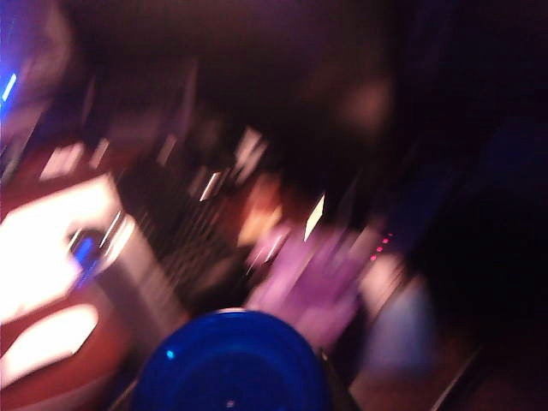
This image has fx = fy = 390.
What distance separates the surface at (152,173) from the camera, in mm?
803mm

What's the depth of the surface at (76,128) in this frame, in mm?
1066mm

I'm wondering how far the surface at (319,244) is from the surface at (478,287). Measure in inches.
8.0in

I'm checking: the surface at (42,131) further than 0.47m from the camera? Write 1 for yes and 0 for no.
1

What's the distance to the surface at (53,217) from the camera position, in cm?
77.0cm

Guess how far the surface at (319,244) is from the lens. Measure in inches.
18.2in

